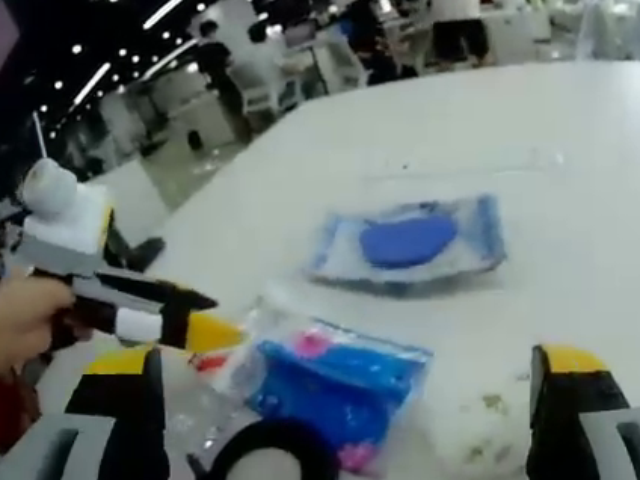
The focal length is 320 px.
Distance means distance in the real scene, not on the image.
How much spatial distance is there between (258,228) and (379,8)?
310.4 cm

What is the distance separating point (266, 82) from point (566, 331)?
2.918 m

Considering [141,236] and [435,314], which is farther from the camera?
[141,236]

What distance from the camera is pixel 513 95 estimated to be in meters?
0.540

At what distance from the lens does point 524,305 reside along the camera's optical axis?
22.1cm

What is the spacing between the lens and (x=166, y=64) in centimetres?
438.0

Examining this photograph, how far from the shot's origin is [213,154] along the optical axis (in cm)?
410.2

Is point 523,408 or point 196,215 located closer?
point 523,408

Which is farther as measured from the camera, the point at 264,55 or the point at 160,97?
the point at 160,97

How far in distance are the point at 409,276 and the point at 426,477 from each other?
0.571 ft

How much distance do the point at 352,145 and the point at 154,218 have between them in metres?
1.748

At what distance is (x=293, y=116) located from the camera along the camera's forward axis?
98.0 cm

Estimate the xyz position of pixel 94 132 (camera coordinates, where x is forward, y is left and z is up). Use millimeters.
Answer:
(4063, 3732, 1639)

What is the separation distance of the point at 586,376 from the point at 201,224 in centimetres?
60.5

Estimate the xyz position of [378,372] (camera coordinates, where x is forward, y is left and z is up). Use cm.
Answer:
(21.6, -4.0, -9.6)

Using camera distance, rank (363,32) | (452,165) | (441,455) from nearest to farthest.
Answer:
(441,455) < (452,165) < (363,32)

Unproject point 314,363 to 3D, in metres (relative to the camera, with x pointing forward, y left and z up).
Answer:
(0.226, 0.005, -0.091)

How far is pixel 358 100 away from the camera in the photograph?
87.7 centimetres

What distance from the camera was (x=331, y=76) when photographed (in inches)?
124.93

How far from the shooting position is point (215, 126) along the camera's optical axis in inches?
165.91

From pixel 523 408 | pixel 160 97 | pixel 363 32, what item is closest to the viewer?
pixel 523 408

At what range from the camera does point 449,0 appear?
1728 millimetres

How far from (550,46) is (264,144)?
2.679 meters
